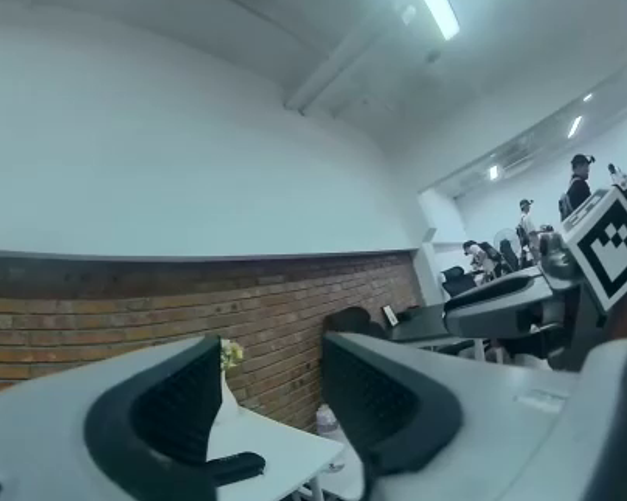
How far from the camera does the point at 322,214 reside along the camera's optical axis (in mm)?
1606

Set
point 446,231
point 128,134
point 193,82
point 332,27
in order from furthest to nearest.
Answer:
point 446,231
point 332,27
point 193,82
point 128,134

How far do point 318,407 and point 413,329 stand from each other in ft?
3.16

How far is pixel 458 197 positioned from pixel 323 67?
12.954ft

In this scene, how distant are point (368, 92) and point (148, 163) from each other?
2.38 m

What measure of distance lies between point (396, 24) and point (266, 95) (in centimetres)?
115.6

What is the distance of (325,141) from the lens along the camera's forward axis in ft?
6.64

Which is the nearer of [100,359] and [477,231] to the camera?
[100,359]

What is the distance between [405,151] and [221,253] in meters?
3.00

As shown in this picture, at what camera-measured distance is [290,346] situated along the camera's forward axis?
1269 millimetres

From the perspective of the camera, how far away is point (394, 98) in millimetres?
2451

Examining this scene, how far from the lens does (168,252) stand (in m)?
0.80

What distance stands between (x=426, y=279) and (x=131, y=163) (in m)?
3.07

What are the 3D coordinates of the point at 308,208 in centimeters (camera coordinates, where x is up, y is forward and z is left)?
(27.4, 152.2, 3.2)

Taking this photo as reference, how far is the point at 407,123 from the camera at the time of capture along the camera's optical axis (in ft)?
9.73

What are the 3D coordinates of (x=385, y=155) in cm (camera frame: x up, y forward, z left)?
(133.2, 320.4, -107.1)

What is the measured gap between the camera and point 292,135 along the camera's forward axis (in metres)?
1.68

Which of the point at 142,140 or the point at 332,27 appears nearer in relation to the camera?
the point at 142,140

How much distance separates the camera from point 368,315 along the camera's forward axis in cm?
159.7

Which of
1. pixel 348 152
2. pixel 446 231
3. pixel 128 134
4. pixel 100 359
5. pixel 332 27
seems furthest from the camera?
pixel 446 231

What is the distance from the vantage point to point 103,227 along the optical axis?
62.9 cm

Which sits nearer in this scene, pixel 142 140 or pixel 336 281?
pixel 142 140

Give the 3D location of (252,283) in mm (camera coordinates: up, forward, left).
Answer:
(-178, 1212, 320)
